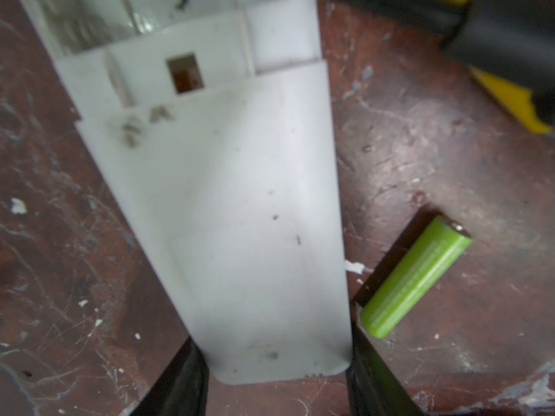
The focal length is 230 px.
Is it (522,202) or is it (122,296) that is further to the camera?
(122,296)

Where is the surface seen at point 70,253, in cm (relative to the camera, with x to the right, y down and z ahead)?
(-7.6, 1.5, 8.7)

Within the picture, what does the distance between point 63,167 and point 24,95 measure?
0.062 feet

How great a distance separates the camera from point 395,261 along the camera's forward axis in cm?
7.8

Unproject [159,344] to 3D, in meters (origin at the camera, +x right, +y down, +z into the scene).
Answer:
(-0.054, 0.058, 0.107)

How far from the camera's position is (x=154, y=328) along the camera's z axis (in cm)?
10.2

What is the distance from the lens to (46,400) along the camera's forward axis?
0.453ft

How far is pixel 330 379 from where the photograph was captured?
0.110 meters

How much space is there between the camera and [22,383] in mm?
131

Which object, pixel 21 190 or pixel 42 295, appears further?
pixel 42 295

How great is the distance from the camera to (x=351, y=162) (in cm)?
6.5

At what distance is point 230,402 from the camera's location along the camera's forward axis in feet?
0.410

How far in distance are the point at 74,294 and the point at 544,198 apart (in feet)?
0.544

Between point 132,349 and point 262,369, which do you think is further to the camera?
point 132,349

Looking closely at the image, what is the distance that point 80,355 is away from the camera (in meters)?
0.115

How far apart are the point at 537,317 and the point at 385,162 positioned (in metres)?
0.085

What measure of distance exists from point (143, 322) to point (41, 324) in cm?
4.9

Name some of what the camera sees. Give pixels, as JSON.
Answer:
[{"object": "white remote control", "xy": [230, 216]}]
